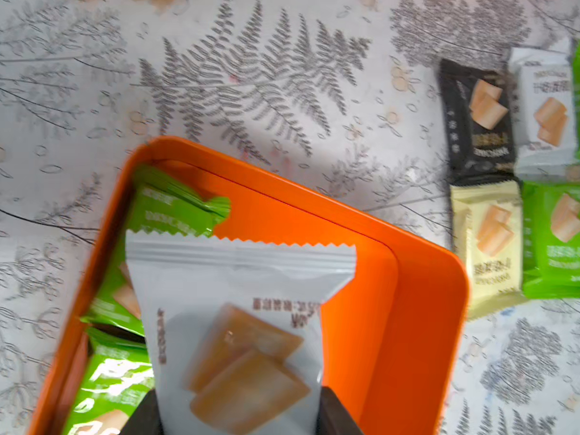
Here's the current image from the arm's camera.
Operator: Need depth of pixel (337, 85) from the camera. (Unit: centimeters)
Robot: 23.0
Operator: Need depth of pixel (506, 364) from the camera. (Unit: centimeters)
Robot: 27.3
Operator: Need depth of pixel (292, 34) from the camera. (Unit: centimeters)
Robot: 21.9
